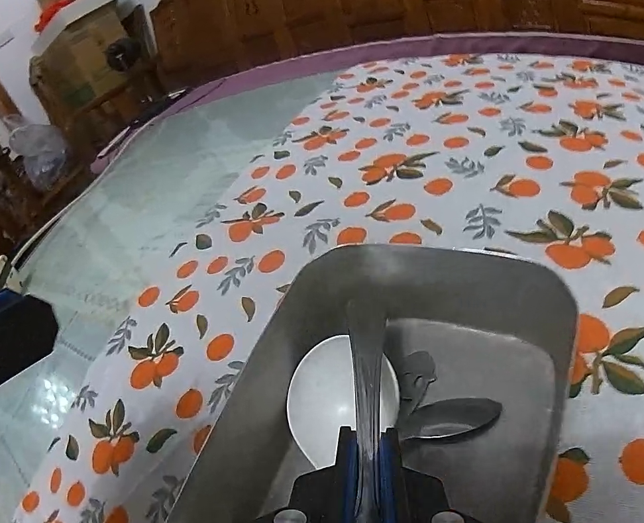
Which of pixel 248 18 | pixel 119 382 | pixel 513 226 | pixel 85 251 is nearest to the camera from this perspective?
pixel 513 226

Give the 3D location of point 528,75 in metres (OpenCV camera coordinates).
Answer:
(0.229, -0.232, 0.401)

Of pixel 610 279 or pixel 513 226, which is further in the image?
pixel 513 226

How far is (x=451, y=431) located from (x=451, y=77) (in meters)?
0.429

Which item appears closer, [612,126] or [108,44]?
[612,126]

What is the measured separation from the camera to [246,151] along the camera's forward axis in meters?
0.484

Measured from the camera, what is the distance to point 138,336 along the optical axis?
30.3cm

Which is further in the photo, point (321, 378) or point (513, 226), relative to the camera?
point (513, 226)

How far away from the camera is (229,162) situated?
482 millimetres

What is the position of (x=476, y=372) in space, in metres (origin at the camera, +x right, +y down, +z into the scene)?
(0.072, 0.050, 0.175)

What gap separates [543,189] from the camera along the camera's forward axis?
252mm

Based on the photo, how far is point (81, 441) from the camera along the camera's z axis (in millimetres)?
248

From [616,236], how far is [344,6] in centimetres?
124.6

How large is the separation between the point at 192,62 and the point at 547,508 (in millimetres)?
1879

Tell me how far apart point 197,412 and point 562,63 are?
53.7cm

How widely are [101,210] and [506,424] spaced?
639mm

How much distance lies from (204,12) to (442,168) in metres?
1.583

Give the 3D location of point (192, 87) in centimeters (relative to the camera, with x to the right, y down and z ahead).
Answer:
(-56.9, -77.4, 161.0)

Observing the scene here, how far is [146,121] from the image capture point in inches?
58.69

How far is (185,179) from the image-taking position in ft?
1.670

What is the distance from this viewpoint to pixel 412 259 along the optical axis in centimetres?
18.1

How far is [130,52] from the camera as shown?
143.3 centimetres

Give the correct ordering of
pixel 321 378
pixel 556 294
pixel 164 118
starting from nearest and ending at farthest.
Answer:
pixel 556 294
pixel 321 378
pixel 164 118
